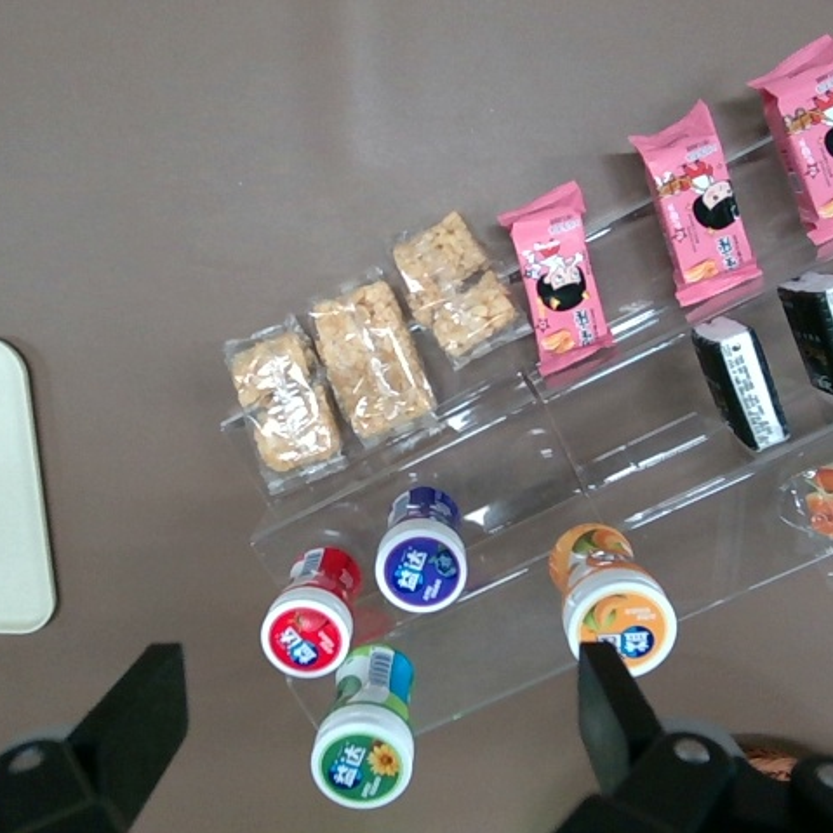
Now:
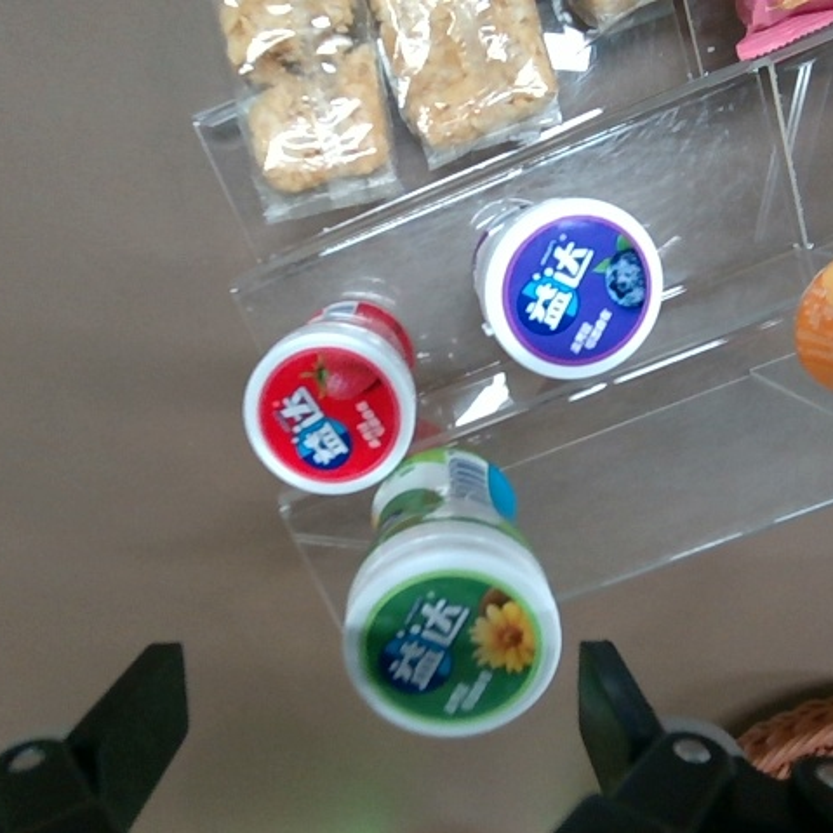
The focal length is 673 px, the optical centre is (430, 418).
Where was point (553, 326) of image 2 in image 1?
[412, 589]
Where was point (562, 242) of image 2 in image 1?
[410, 550]
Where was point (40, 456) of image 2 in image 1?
[137, 626]
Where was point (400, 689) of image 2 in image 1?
[339, 787]
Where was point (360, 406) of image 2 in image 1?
[320, 633]
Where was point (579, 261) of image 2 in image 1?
[420, 558]
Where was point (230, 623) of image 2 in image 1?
[269, 727]
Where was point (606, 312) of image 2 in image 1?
[438, 580]
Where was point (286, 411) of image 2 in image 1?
[282, 639]
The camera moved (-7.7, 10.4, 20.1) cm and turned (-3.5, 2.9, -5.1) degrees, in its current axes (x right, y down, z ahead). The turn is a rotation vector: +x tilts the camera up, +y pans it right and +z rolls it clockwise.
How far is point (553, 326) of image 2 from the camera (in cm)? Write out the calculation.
In image 1: (412, 589)
Lens distortion: small
With the camera's turn undone = (412, 589) rotated by (3.5, -2.9, 5.1) degrees = (365, 543)
Disparity in y = 543 − 326 = 217 px
Pixels from centre = 543 − 418 = 125 px
Depth = (focal length × move down − pixels from centre × move ahead) ÷ disparity = (673 × 10.4 − 125 × 20.1) ÷ 217 = (6999.2 − 2512.5) ÷ 217 = 4486.7 ÷ 217 = 20.7 cm
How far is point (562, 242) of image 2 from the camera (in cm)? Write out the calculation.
In image 1: (410, 550)
Lens distortion: small
With the camera's turn undone = (410, 550) rotated by (3.5, -2.9, 5.1) degrees = (366, 504)
Disparity in y = 504 − 242 = 262 px
Pixels from centre = 504 − 418 = 86 px
Depth = (focal length × move down − pixels from centre × move ahead) ÷ disparity = (673 × 10.4 − 86 × 20.1) ÷ 262 = (6999.2 − 1728.6) ÷ 262 = 5270.6 ÷ 262 = 20.1 cm
